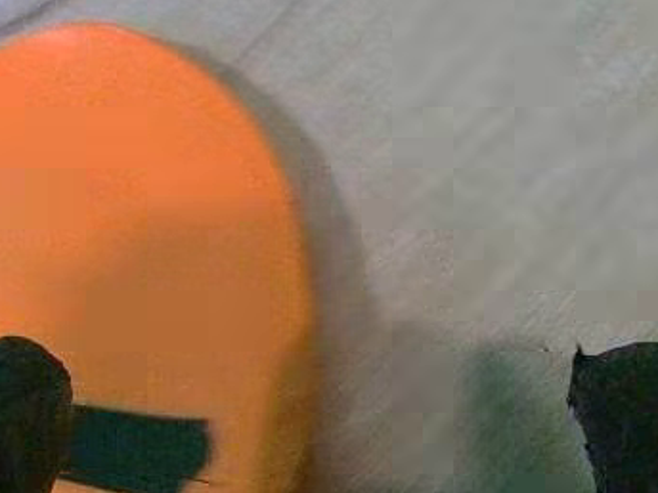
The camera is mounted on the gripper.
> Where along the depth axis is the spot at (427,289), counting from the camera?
Roughly 164 mm.
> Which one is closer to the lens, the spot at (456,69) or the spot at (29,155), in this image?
The spot at (456,69).
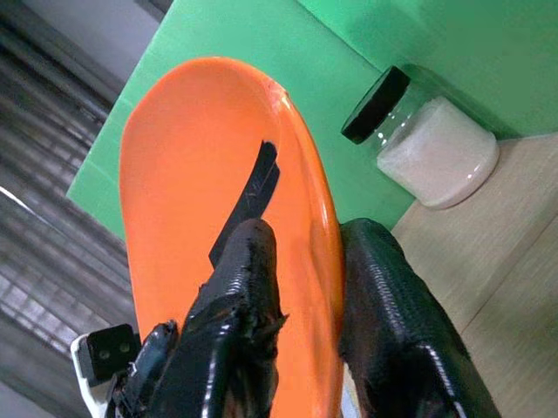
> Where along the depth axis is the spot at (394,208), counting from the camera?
Roughly 522 mm.
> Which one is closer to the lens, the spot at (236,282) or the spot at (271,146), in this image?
The spot at (236,282).
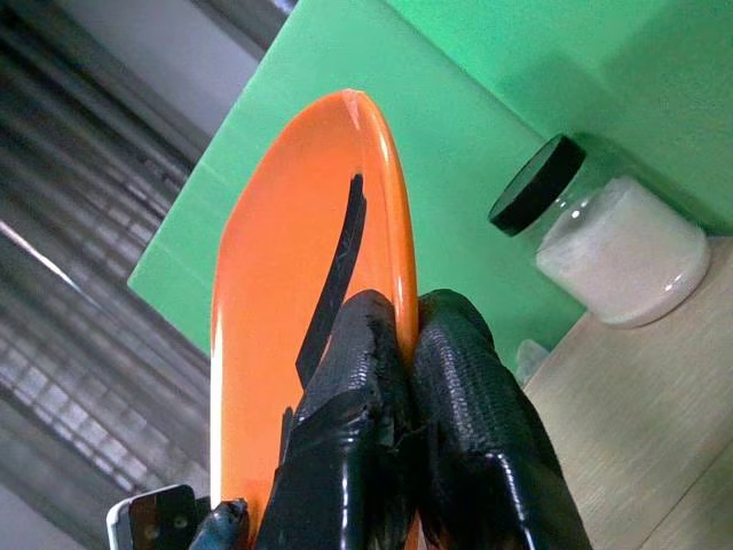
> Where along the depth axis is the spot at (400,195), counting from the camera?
Roughly 89 mm.
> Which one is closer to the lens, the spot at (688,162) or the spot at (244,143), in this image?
The spot at (688,162).
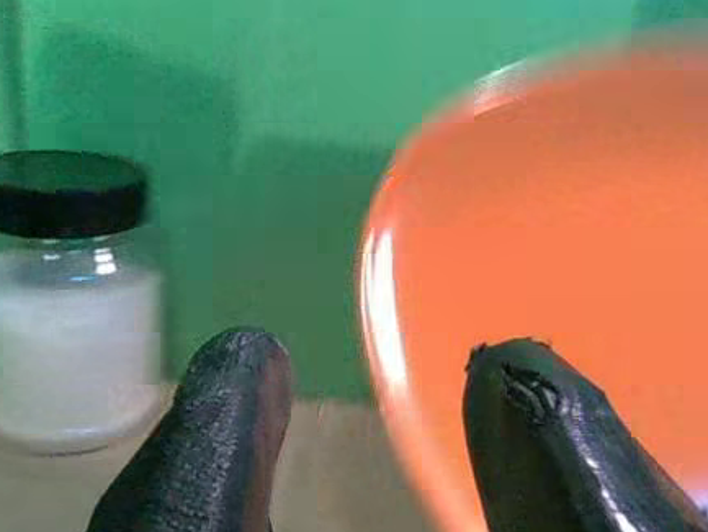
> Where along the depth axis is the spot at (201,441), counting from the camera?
Roughly 67 mm.
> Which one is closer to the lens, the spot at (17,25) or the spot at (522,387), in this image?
The spot at (522,387).
